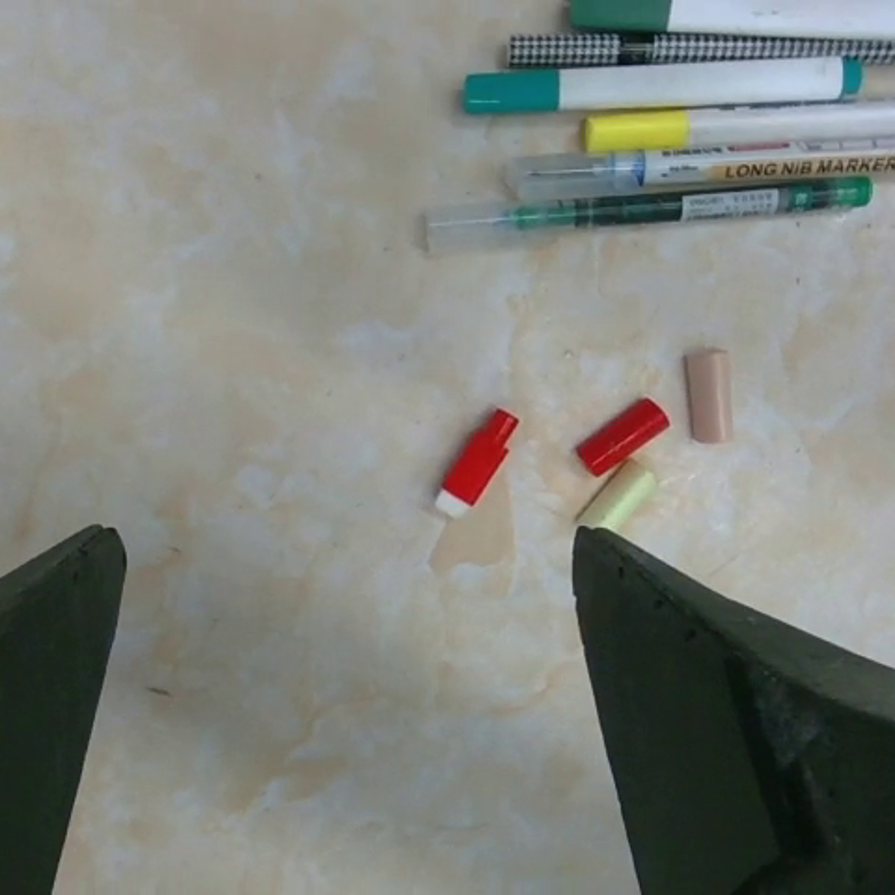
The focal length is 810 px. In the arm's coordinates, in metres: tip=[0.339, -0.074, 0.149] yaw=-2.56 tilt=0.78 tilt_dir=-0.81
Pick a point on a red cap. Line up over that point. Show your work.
Red cap: pixel (642, 424)
Going straight down, the gripper lands at: (412, 460)
Offset right in the image ~ 0.077 m
Offset up in the image ~ 0.014 m
Image right, in the arm's axes = (cos(yaw), sin(yaw)) = (cos(-2.56), sin(-2.56)) = (-0.836, -0.549)
Image up, in the arm's axes = (-sin(yaw), cos(yaw)) = (0.549, -0.836)
Move = offset right * image right + offset up * image up = 0.077 * (-0.836, -0.549) + 0.014 * (0.549, -0.836) = (-0.057, -0.054) m
New position = tip + move = (0.339, -0.074) + (-0.057, -0.054) = (0.282, -0.128) m
Distance to move = sqrt((-0.057)**2 + (-0.054)**2) = 0.079 m
Lined up before the move (within 0.02 m)? 0.079 >= 0.02, so no
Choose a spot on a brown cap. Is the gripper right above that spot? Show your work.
Brown cap: pixel (707, 364)
Going straight down, the gripper lands at: (412, 460)
Offset right in the image ~ 0.098 m
Offset up in the image ~ 0.034 m
Image right, in the arm's axes = (cos(yaw), sin(yaw)) = (cos(-2.56), sin(-2.56)) = (-0.836, -0.549)
Image up, in the arm's axes = (-sin(yaw), cos(yaw)) = (0.549, -0.836)
Move = offset right * image right + offset up * image up = 0.098 * (-0.836, -0.549) + 0.034 * (0.549, -0.836) = (-0.063, -0.082) m
New position = tip + move = (0.339, -0.074) + (-0.063, -0.082) = (0.276, -0.156) m
Distance to move = sqrt((-0.063)**2 + (-0.082)**2) = 0.103 m
Lined up (within 0.02 m)? 0.103 >= 0.02, so no
